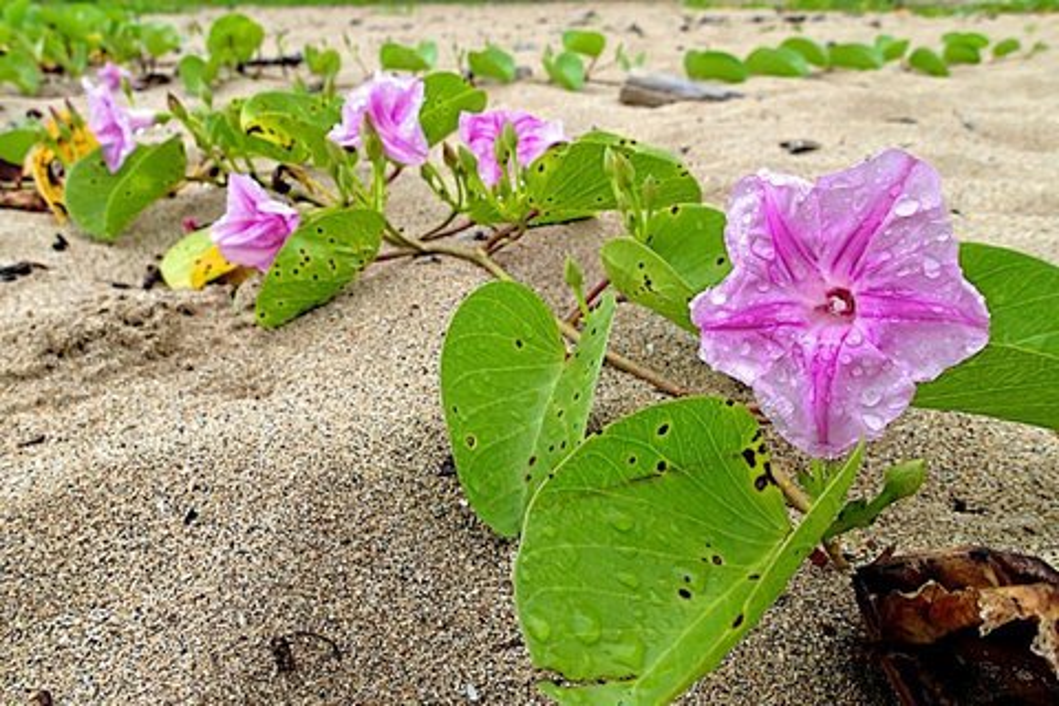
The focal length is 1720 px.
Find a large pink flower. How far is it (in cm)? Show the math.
Pixel: (839, 298)
Edges: (777, 429), (910, 155)
Apparent size = sqrt((910 - 777)**2 + (429 - 155)**2) = 305 px
Actual size ~ 6.3 cm
Depth = focal length * actual size / apparent size = 1720 * 6.3 / 305 = 35.5 cm
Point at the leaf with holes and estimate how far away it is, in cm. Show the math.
Pixel: (515, 396)
Edges: (495, 528), (530, 290)
Apparent size = sqrt((530 - 495)**2 + (528 - 290)**2) = 241 px
Actual size ~ 5.7 cm
Depth = focal length * actual size / apparent size = 1720 * 5.7 / 241 = 40.7 cm
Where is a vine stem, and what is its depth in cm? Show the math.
Pixel: (806, 508)
Edges: (773, 464), (848, 570)
Apparent size = sqrt((848 - 773)**2 + (570 - 464)**2) = 130 px
Actual size ~ 3.1 cm
Depth = focal length * actual size / apparent size = 1720 * 3.1 / 130 = 41.0 cm
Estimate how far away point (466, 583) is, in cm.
40.2
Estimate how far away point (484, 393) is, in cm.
41.0
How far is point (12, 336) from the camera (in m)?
0.527
